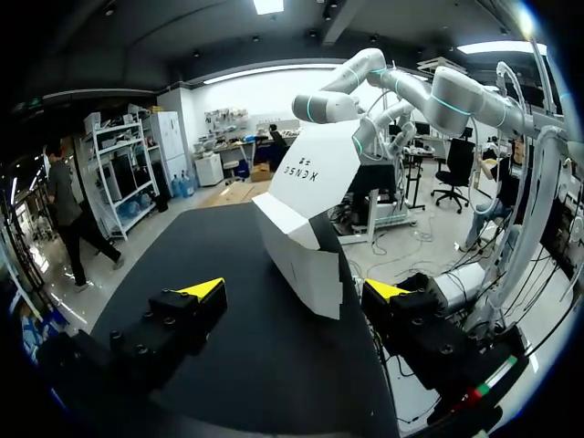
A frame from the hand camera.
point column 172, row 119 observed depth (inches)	134.1
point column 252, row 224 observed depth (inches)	26.5
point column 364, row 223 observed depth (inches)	73.7
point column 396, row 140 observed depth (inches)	61.9
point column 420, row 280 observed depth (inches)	43.8
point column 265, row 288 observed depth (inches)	15.8
